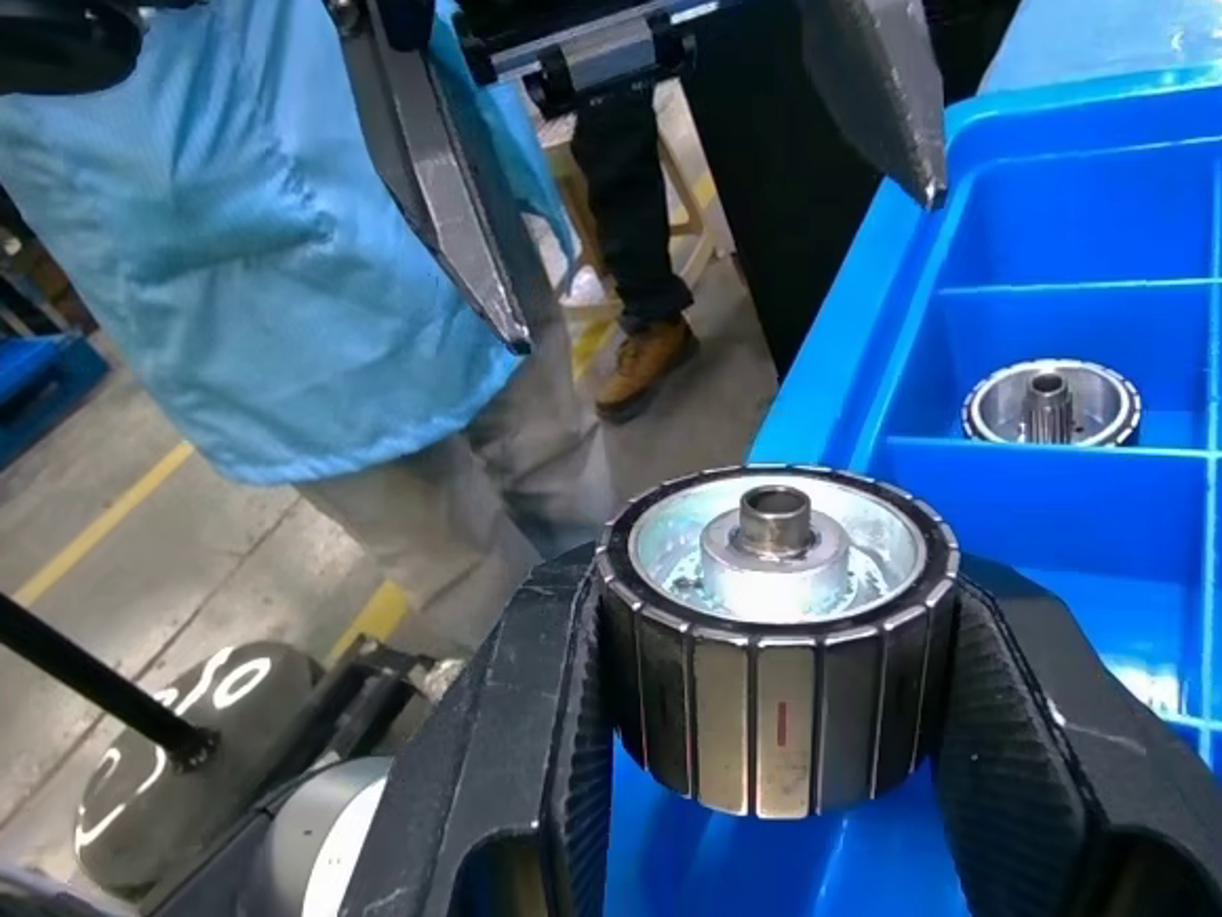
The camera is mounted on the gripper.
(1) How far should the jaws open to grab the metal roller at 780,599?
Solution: 33 mm
